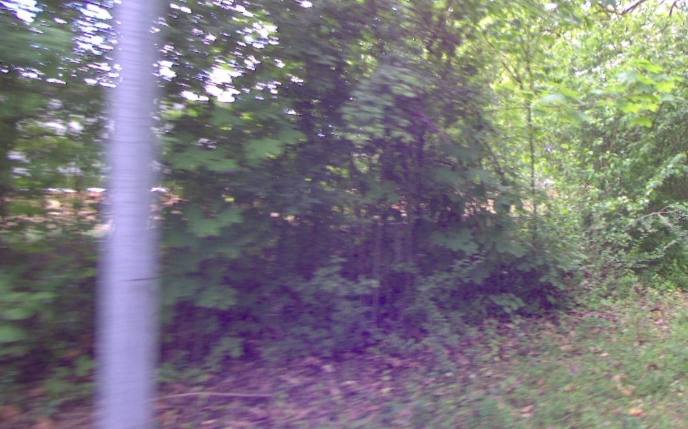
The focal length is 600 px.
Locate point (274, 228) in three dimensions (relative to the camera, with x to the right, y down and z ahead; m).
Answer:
(-0.42, 0.08, 3.71)

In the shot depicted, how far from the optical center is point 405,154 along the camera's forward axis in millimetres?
4443

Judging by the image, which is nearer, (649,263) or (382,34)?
(382,34)

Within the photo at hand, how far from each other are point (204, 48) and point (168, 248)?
4.06ft

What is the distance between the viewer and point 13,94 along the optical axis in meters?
2.65

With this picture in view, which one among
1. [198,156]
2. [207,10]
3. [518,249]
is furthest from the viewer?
[518,249]

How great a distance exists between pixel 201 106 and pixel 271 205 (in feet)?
2.47

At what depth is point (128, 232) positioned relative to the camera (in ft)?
11.3

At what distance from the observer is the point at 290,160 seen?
399 centimetres

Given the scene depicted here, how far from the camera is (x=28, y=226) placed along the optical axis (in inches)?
150

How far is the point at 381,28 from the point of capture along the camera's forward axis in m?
3.97

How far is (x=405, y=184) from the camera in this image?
457 centimetres

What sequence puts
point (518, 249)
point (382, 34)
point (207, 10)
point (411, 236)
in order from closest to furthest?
1. point (207, 10)
2. point (382, 34)
3. point (411, 236)
4. point (518, 249)

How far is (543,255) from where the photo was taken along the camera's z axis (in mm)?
5669

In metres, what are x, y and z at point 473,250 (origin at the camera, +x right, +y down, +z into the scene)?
(1.08, 0.28, 5.00)

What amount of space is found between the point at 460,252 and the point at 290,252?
136 centimetres

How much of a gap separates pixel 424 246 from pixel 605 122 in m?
5.02

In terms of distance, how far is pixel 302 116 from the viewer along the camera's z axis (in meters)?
4.03

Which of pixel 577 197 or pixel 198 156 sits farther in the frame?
pixel 577 197

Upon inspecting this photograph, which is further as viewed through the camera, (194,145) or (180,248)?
(194,145)

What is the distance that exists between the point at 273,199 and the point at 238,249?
1.59 ft

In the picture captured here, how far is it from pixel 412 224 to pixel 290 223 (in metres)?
0.90

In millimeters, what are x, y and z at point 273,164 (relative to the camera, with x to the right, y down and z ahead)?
(-502, -352, 4328)
